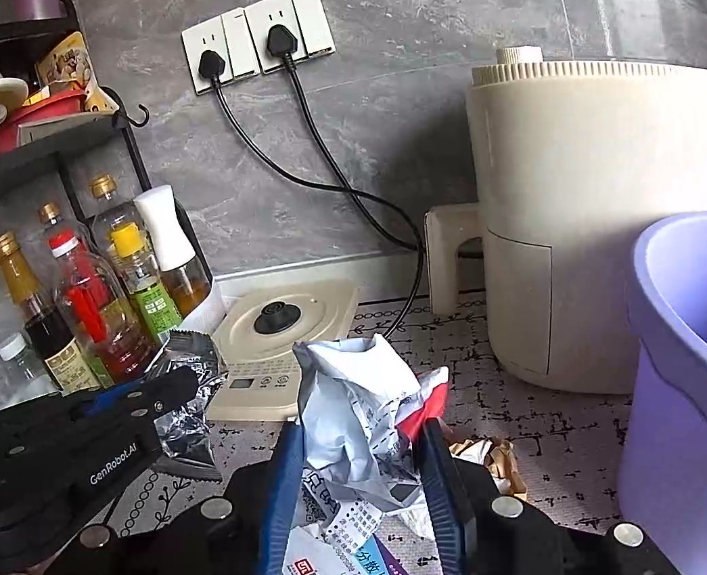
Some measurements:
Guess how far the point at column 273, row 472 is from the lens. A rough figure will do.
9 centimeters
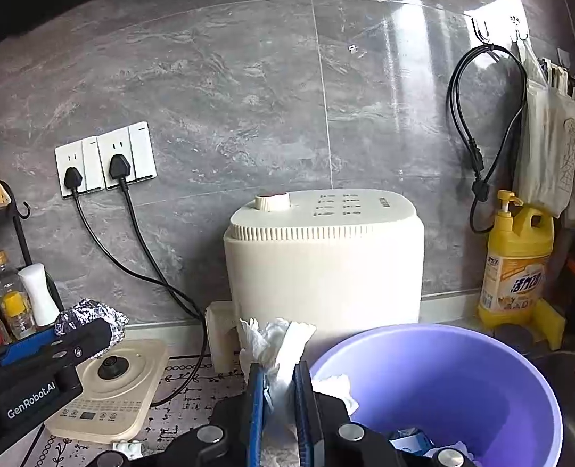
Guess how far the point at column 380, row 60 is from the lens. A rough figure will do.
44 centimeters
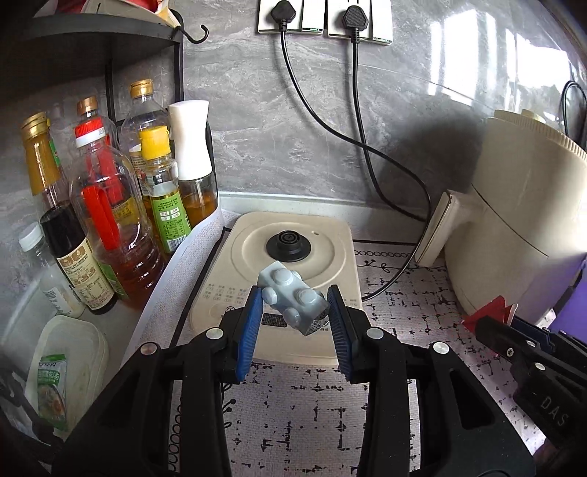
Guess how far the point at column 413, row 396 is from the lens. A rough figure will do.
15 centimeters
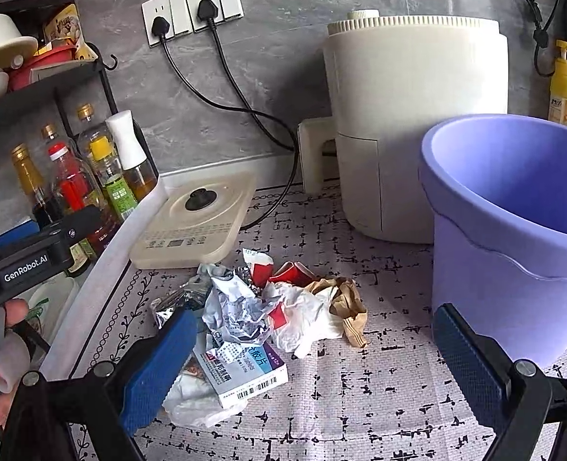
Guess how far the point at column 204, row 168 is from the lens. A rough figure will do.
56 centimeters
